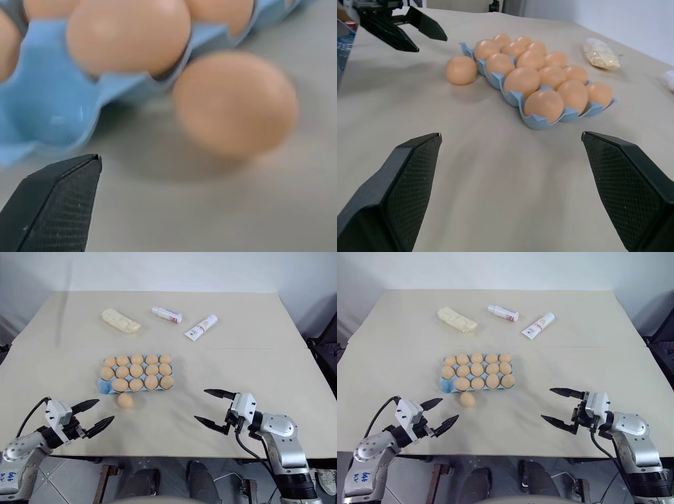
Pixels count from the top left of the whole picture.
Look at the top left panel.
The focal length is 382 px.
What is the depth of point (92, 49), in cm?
14.4
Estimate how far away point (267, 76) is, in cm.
14.2
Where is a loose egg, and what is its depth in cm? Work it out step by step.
Position in the image: (235, 103)
Edges: (186, 68), (283, 140)
Size in pixels = sqrt((283 - 186)^2 + (140 - 68)^2) = 121 px
Real size ≈ 4.7 cm
Distance = focal length * real size / size in pixels = 382 * 4.7 / 121 = 14.8 cm
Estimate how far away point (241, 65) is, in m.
0.143
